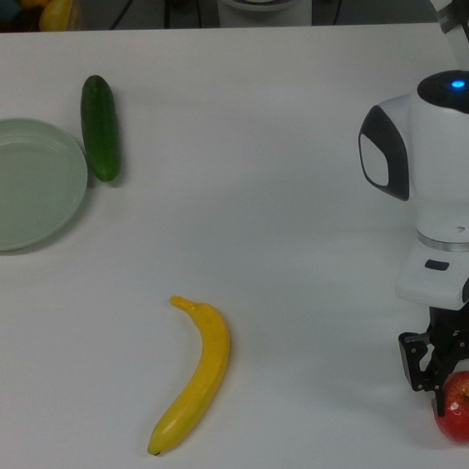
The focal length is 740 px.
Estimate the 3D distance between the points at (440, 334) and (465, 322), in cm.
3.9
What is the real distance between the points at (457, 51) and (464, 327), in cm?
28.1
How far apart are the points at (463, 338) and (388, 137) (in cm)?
21.6
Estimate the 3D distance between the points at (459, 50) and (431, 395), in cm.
35.6
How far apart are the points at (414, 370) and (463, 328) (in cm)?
7.4
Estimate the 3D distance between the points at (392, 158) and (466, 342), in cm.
20.1
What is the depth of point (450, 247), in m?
0.665
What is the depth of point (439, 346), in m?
0.750
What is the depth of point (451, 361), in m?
0.755
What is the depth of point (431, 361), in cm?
78.3
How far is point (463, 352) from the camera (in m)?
0.749
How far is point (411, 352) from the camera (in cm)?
74.5
